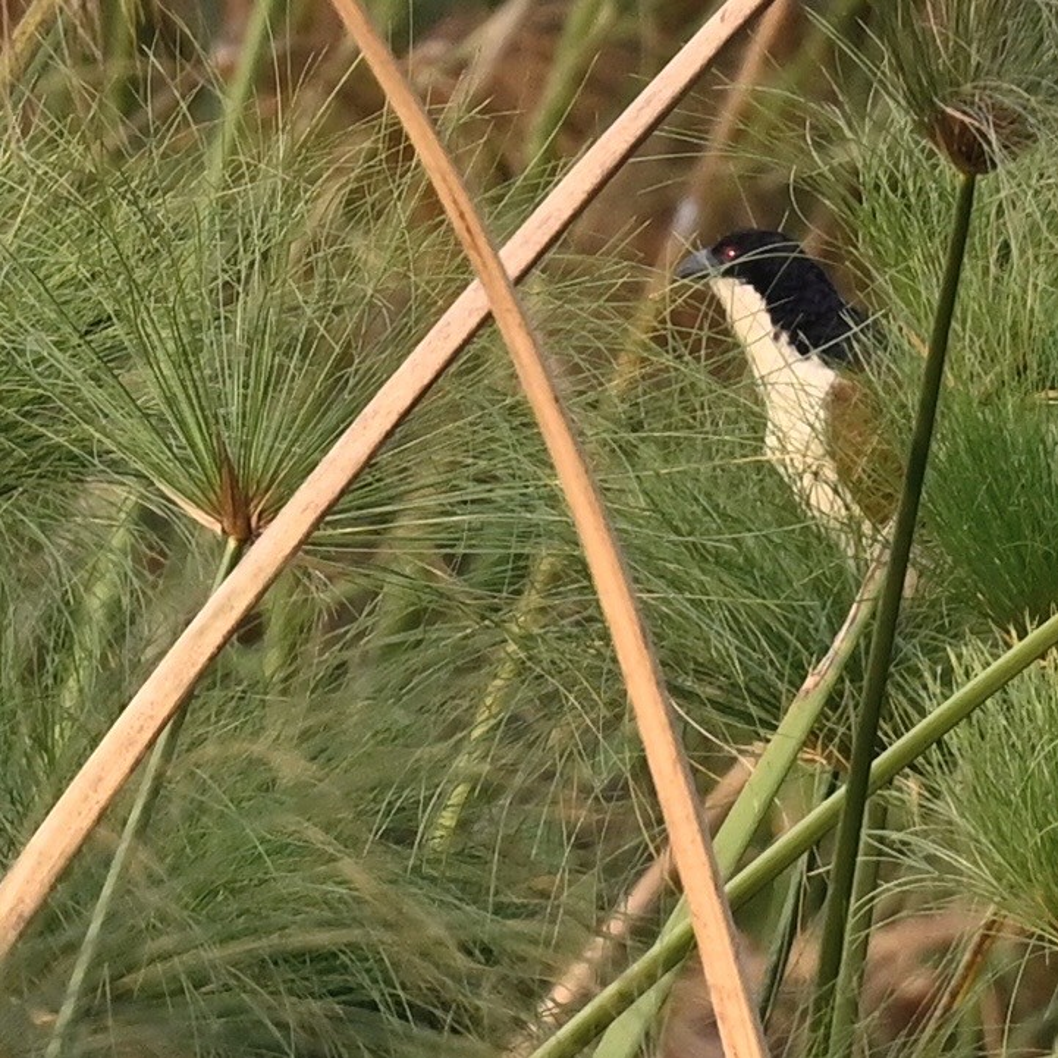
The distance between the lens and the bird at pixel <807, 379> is 2.7 m.
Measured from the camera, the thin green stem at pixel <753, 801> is 2.1 m away.
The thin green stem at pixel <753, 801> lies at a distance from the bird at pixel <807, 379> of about 0.7 m.
